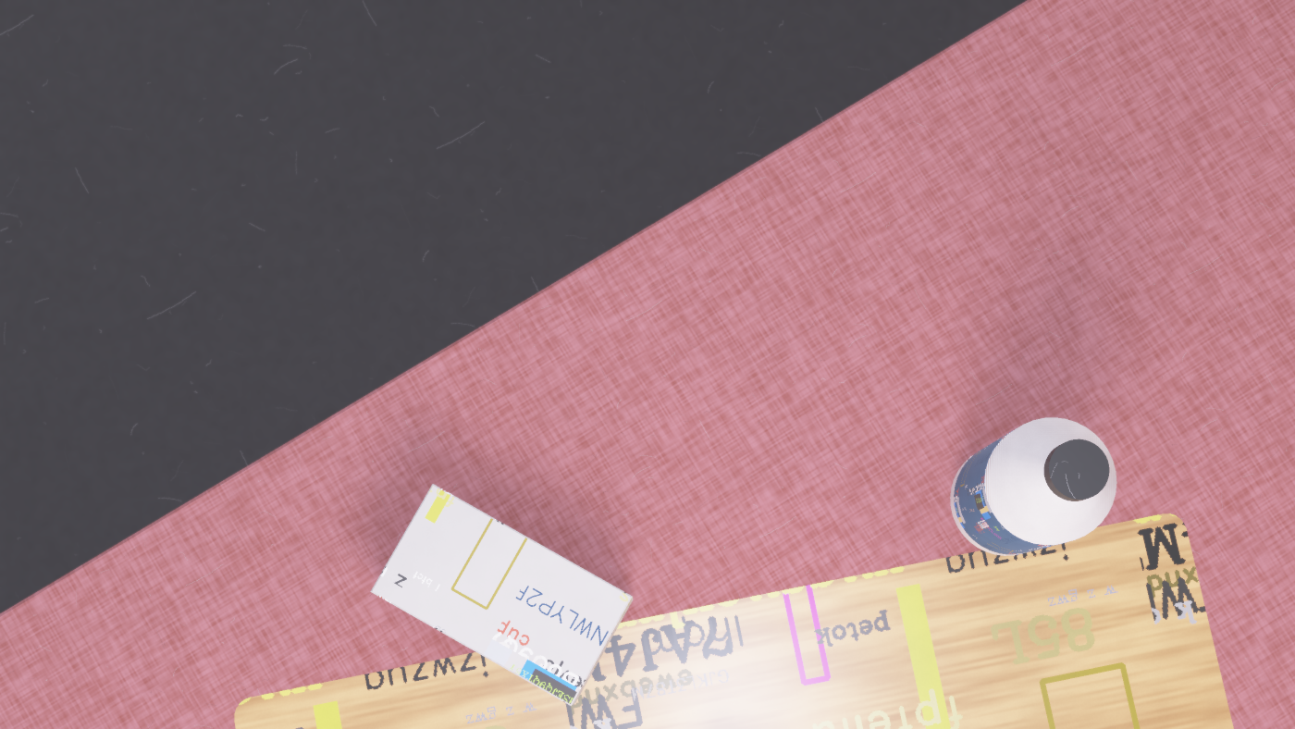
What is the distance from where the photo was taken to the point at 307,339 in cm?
218.1

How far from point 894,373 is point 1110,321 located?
0.442ft

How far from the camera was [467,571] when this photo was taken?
1127 millimetres

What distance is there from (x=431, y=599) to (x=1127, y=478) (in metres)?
0.419

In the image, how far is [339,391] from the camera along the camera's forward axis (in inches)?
85.54

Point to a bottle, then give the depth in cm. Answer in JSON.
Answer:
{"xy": [1034, 488], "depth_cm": 103.2}

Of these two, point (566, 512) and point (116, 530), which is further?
point (116, 530)

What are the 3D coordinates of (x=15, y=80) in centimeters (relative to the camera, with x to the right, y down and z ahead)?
(-69.3, -31.2, 222.1)

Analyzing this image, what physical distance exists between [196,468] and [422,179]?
0.394 meters

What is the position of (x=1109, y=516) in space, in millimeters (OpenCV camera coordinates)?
(275, 91, 1206)

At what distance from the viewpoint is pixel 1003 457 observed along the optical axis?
1059 mm

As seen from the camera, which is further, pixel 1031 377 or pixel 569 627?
pixel 1031 377

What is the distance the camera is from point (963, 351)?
122.0 cm

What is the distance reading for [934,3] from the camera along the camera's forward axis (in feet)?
7.328

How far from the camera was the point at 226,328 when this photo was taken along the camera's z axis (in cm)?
218.2

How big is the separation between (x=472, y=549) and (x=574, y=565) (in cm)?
5.8

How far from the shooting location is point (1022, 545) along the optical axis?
1.105 meters

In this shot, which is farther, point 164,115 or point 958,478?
point 164,115
